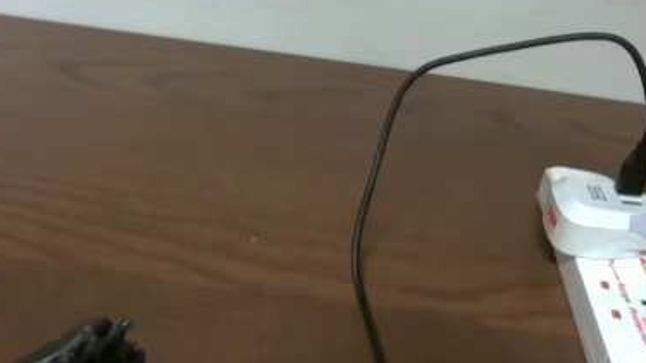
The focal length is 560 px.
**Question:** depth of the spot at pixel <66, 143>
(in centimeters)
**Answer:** 44.4 cm

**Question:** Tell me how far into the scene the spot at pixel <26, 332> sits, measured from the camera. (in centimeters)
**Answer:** 30.0 cm

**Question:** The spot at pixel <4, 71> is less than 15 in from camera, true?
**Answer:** No

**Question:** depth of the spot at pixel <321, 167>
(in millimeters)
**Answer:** 435 mm

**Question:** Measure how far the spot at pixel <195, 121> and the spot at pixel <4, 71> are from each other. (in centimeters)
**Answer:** 19.6 cm

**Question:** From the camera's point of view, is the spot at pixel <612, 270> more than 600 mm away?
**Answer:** No

